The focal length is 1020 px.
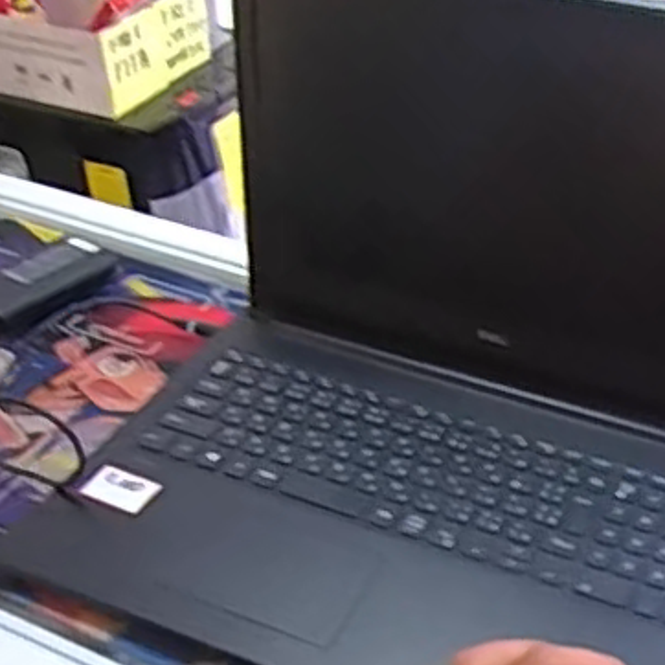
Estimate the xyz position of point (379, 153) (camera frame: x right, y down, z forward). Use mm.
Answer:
(31, -113, 653)

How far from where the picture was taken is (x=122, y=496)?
589 mm

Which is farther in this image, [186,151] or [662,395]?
[186,151]

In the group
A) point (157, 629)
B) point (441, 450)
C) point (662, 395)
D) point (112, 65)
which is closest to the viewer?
point (157, 629)

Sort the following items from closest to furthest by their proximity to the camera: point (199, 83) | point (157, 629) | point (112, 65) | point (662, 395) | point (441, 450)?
point (157, 629) < point (441, 450) < point (662, 395) < point (112, 65) < point (199, 83)

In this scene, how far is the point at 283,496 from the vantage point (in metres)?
0.591

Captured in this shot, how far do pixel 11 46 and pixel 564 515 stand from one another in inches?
28.95

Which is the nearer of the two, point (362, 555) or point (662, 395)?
point (362, 555)

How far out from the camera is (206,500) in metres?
0.584

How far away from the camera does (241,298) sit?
0.765 m

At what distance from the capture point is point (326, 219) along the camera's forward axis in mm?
691

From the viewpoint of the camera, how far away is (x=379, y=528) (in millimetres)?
567

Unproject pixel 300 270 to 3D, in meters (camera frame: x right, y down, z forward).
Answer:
(-0.021, -0.042, 0.709)

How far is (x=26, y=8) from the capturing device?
105.3cm

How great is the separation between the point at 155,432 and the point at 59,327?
0.131 metres

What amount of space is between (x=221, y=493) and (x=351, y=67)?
0.865 feet

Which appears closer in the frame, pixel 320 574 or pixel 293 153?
pixel 320 574

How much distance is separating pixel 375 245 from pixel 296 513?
19.7 cm

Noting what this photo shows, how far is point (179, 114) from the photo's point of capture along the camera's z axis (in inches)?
44.81

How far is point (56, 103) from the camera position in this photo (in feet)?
3.532

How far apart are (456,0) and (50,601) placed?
389 mm

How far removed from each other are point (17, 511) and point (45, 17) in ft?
1.924

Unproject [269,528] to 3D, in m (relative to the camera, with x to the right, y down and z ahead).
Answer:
(-0.034, 0.108, 0.570)
